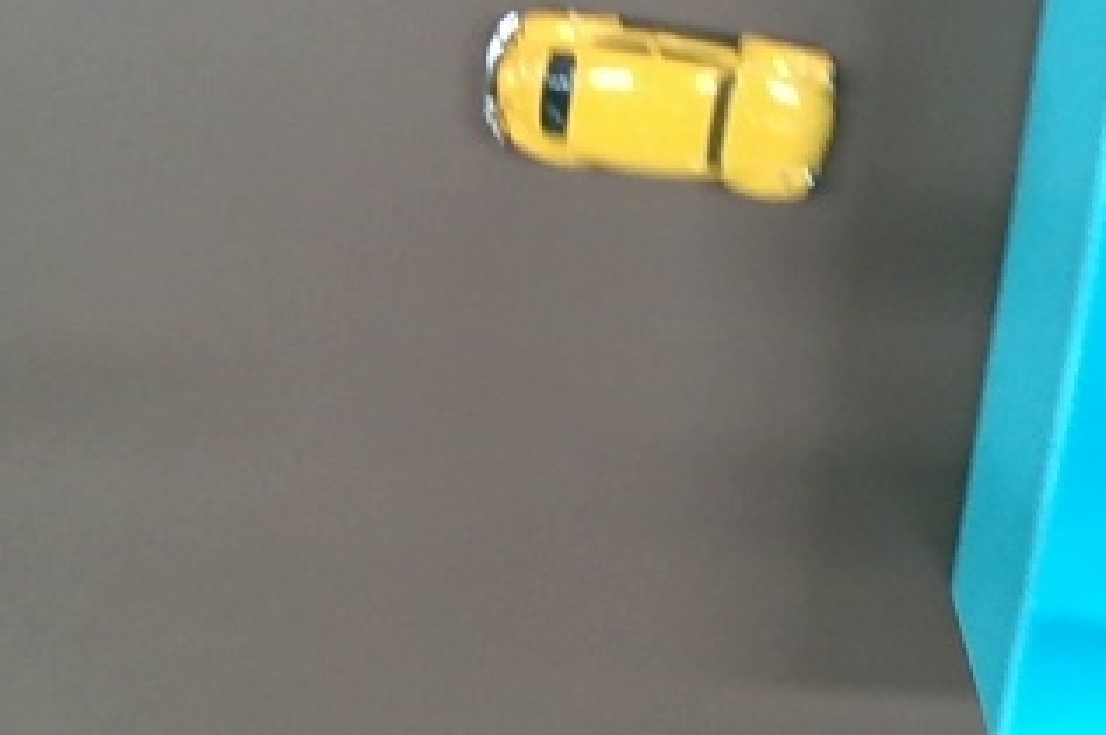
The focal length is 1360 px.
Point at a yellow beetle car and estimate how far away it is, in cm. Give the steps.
Pixel: (617, 92)
Edge pixels: (487, 72), (835, 129)
Size in pixels = sqrt((835 - 487)**2 + (129 - 72)**2) = 353 px
Actual size ~ 11.0 cm
Distance from the camera = focal length * actual size / size in pixels = 1360 * 11.0 / 353 = 42.4 cm
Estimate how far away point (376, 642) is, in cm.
50.2
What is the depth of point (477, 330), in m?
0.470
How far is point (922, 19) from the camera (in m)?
0.437
